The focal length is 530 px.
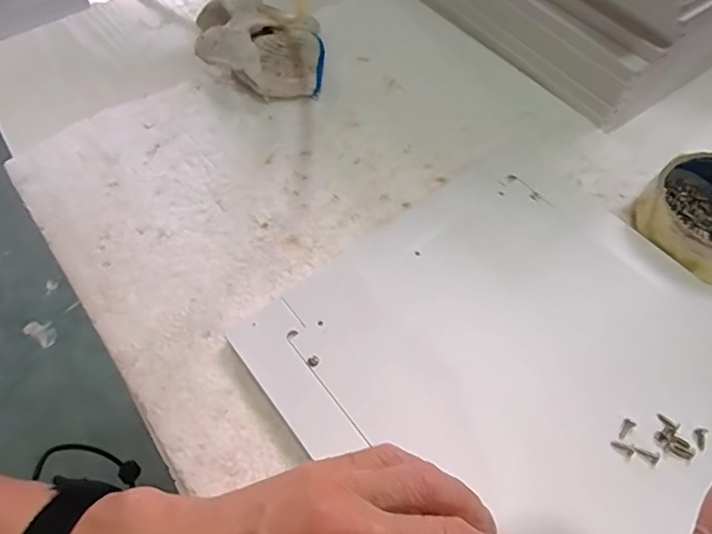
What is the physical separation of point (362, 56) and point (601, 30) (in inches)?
7.76

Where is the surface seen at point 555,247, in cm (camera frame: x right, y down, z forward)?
(13.4, -1.3, 35.3)

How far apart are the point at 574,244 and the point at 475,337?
0.322 feet

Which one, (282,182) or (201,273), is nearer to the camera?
(201,273)

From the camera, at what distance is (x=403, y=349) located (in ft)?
1.053

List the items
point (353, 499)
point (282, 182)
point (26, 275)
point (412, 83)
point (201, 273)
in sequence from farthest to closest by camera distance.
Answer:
1. point (26, 275)
2. point (412, 83)
3. point (282, 182)
4. point (201, 273)
5. point (353, 499)

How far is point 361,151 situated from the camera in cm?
41.3

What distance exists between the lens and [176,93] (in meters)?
0.446

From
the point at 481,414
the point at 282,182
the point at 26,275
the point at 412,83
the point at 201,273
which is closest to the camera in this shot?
the point at 481,414

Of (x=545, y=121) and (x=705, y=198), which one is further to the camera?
(x=545, y=121)

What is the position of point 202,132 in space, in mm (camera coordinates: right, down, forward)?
(-123, -108, 420)

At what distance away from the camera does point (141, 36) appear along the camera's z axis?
1.672 feet

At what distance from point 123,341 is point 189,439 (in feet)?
0.258

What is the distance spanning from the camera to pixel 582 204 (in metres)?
0.369

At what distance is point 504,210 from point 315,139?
6.18 inches

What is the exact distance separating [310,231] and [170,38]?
0.958 feet

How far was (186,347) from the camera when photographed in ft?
1.080

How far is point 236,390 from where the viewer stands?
313 millimetres

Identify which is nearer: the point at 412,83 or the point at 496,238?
the point at 496,238

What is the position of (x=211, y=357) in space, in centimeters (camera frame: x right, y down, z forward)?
(-8.8, 5.4, 32.4)

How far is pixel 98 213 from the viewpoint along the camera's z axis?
381mm

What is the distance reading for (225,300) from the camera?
1.126 feet

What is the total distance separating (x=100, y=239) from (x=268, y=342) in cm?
15.0
